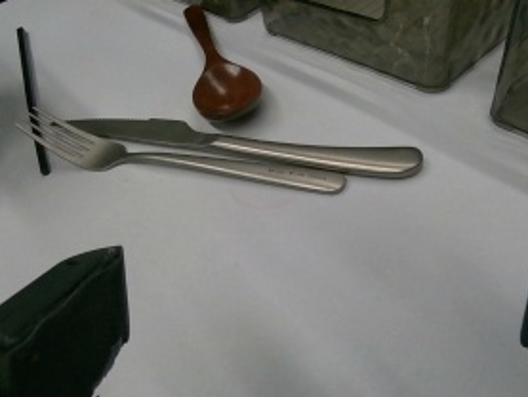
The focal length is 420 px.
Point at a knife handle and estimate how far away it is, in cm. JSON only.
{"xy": [376, 161], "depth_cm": 19.5}
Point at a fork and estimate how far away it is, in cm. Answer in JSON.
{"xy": [96, 153], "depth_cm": 24.4}
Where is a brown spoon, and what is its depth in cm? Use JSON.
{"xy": [227, 90], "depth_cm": 23.2}
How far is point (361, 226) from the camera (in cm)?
18.0
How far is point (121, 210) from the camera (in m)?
0.215
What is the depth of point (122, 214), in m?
0.213
